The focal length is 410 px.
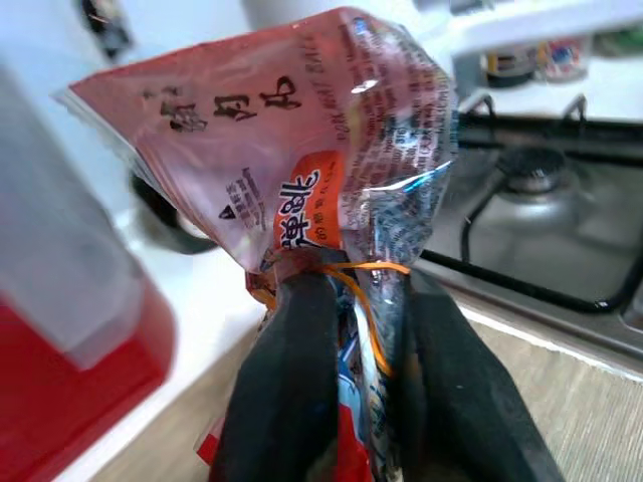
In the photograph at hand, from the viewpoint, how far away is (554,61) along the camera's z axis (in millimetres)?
518

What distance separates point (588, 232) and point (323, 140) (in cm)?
26.6

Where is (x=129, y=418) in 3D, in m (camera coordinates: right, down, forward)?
(-0.140, 0.128, 0.290)

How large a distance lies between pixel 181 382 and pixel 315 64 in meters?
0.283

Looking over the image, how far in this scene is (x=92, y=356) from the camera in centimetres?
24.3

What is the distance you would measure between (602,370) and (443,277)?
0.111 meters

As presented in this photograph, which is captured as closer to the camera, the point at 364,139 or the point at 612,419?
the point at 364,139

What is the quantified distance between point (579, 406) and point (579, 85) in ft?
1.363

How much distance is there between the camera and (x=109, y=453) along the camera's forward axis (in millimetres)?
274

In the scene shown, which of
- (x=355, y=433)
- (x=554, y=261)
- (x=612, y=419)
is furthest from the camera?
(x=554, y=261)

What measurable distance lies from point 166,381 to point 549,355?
26.3 centimetres

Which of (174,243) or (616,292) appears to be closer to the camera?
(616,292)

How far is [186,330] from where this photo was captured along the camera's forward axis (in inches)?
13.53

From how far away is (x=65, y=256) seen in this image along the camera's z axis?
22.2 centimetres

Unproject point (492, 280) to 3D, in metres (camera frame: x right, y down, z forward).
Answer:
(0.116, 0.028, 0.280)

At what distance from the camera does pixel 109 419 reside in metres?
0.273

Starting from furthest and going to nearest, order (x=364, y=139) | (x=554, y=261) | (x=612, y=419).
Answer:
(x=554, y=261)
(x=612, y=419)
(x=364, y=139)

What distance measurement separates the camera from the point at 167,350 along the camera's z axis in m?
0.308

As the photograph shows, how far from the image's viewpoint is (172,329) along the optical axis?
1.095ft

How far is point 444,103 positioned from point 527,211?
0.268 metres

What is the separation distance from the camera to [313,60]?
0.275 feet

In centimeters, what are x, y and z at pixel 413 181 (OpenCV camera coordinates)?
(1.8, -1.2, 8.3)

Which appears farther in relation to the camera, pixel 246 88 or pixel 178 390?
pixel 178 390
